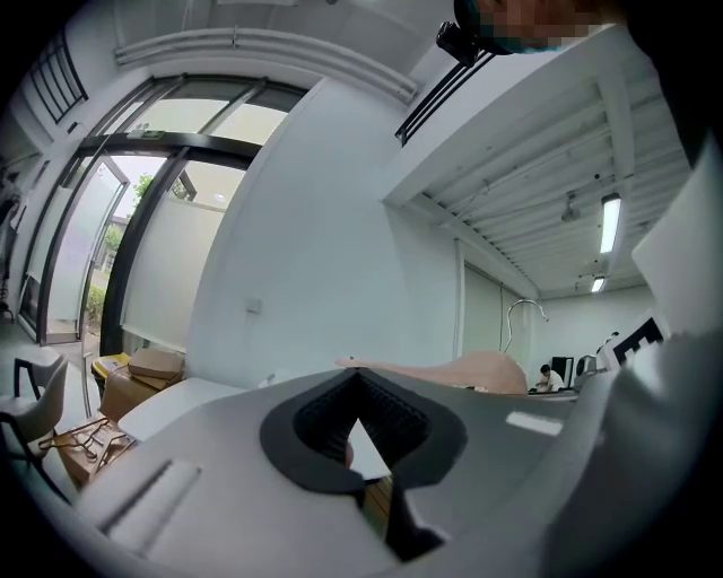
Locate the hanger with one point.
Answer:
(452, 370)

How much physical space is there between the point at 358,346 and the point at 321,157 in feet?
5.386

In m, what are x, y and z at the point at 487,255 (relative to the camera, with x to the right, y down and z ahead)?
(1.879, -0.470, 2.144)

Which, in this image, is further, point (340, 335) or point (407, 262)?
point (407, 262)

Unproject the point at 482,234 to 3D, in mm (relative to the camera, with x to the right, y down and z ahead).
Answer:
(1769, -766, 2077)

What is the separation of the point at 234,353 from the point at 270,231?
83.0 cm

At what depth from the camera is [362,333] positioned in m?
1.239

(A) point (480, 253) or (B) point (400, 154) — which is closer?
(B) point (400, 154)

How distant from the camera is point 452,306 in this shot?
5.691 feet

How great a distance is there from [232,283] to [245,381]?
618mm

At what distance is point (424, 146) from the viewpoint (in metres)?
1.050

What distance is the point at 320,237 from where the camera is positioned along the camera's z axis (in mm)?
1207

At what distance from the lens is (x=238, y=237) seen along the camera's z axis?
0.970 m

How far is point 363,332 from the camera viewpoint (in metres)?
1.245

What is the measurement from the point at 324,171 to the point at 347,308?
118.5cm

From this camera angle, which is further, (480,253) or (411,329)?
(480,253)

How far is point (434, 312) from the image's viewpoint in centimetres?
158.9

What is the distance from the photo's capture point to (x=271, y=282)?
3.390 ft
